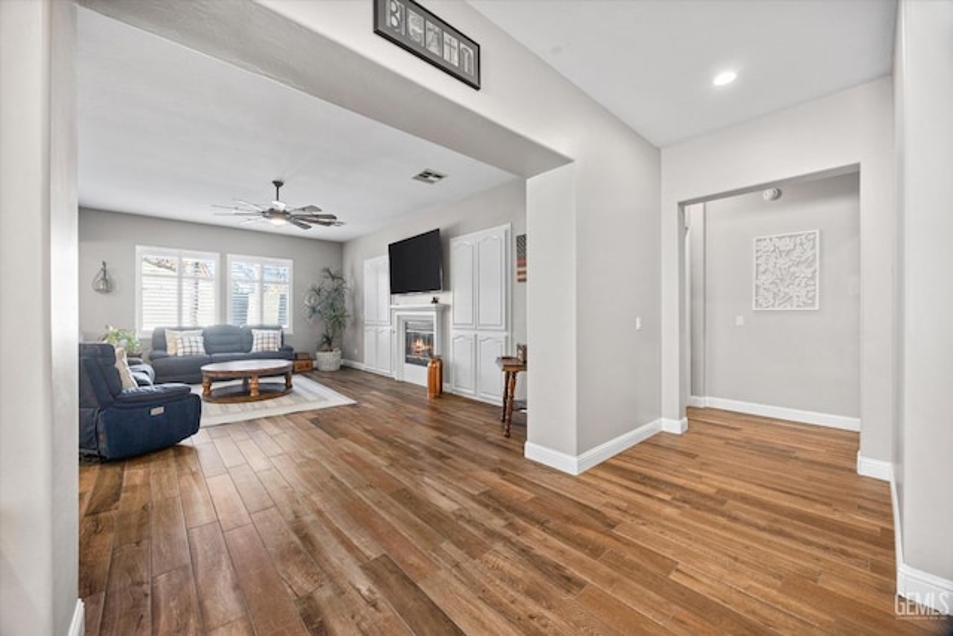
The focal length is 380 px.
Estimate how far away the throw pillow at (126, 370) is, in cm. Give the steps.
Edge pixels: (116, 346), (132, 389)
Physical size ≈ 40.7 cm
Size in the image = √((132 − 116)² + (389 − 346)²) = 46 px
Distance = focal length × physical size / size in the image = 380 × 40.7 / 46 = 336.2 cm
